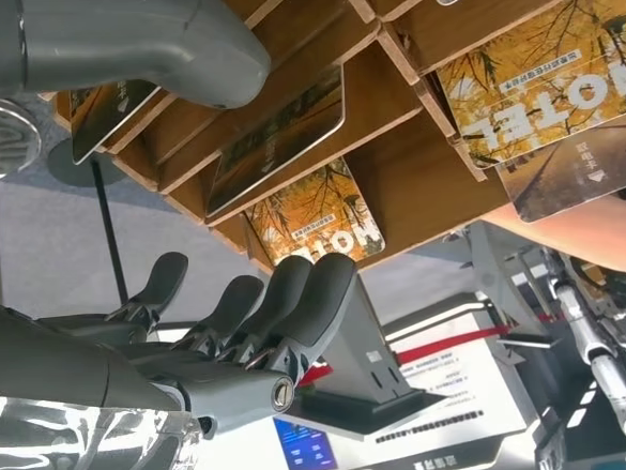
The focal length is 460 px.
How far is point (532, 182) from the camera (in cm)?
15.7
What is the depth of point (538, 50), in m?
0.138
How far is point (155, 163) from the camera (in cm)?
17.6
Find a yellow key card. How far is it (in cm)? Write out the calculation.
Location: (315, 215)
Opposite edges: (266, 253), (365, 201)
Size in the image = √((365 - 266)² + (253 - 201)²) = 112 px
Physical size ≈ 5.0 cm
Depth = focal length × physical size / size in the image = 460 × 5.0 / 112 = 20.5 cm
